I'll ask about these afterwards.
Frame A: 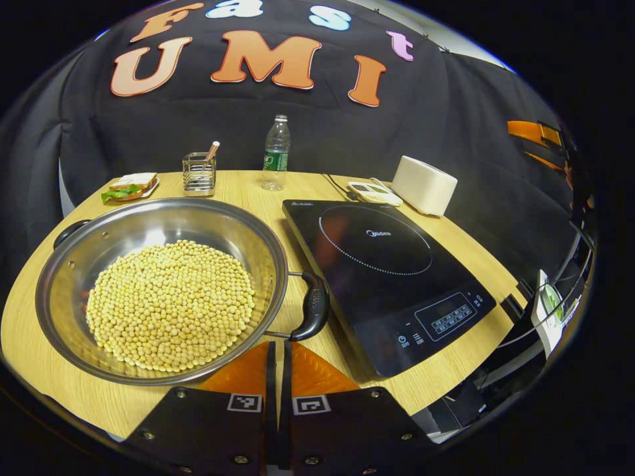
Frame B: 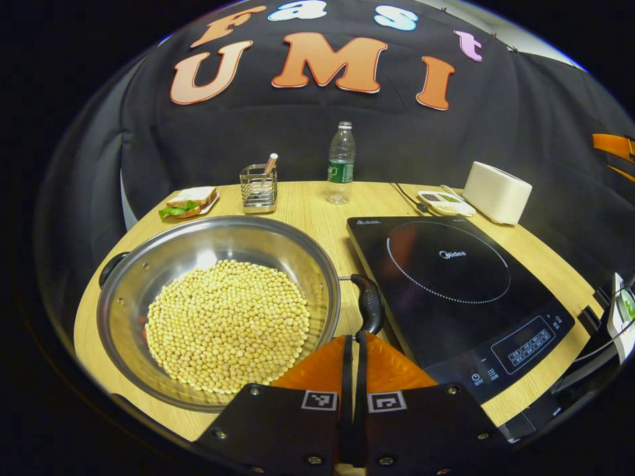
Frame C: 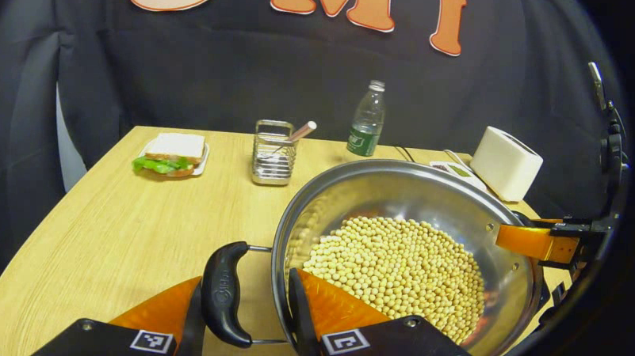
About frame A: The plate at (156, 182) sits 17.7 inches from the camera.
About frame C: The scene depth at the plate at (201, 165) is 17.8 inches.
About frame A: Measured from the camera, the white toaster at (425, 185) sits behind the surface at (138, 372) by 18.9 inches.
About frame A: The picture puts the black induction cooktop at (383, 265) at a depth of 10.9 inches.
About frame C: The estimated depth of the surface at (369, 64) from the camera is 27.0 inches.
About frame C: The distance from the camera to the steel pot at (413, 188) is 11.4 inches.
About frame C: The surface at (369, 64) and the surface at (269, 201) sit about 21.8 inches from each other.
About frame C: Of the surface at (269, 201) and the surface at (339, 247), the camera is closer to the surface at (339, 247).
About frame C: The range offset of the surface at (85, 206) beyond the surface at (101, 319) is 4.5 inches.
